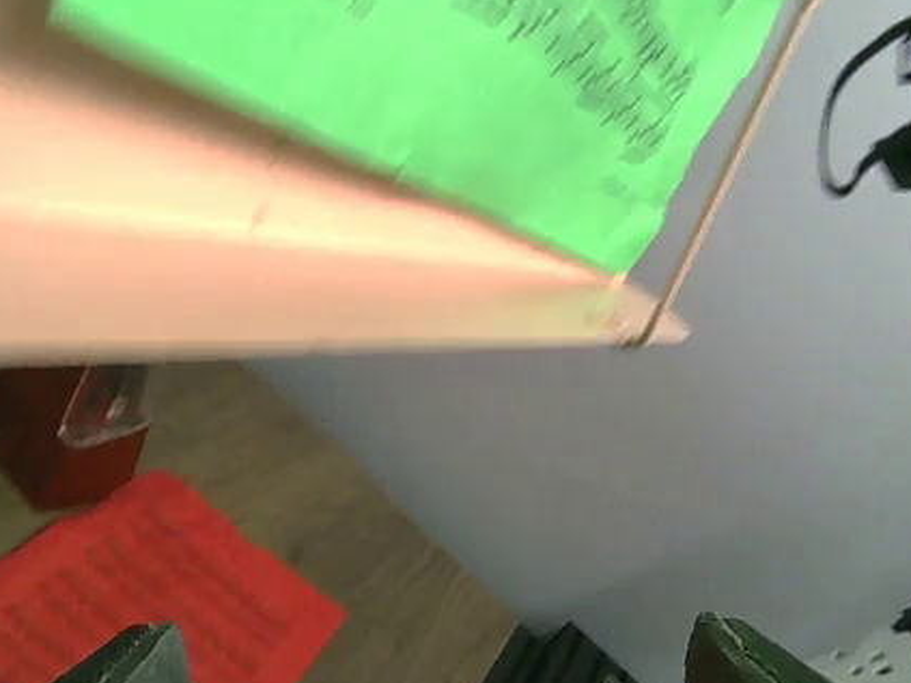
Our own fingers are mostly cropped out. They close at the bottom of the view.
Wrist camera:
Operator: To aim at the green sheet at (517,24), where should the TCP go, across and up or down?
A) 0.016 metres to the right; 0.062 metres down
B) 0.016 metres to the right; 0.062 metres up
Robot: B) 0.016 metres to the right; 0.062 metres up
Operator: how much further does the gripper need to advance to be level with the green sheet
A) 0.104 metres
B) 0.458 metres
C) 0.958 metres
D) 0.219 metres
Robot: A) 0.104 metres
